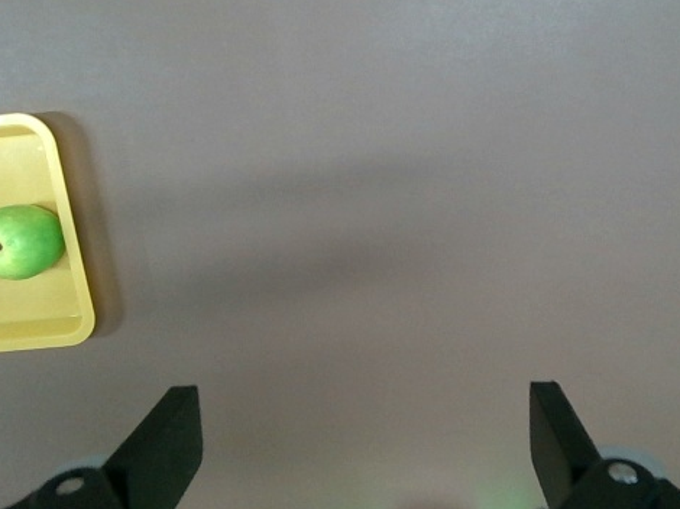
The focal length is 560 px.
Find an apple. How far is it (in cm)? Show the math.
Pixel: (18, 243)
Opposite edges: (17, 204), (17, 279)
Size in pixels = 279 - 204 = 75 px
Real size ~ 7.8 cm
Distance = focal length * real size / size in pixels = 560 * 7.8 / 75 = 58.2 cm
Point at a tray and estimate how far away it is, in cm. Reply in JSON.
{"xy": [10, 333], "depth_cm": 64.3}
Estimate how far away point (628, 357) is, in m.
0.64
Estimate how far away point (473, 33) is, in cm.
57.2
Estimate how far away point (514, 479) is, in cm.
67.7
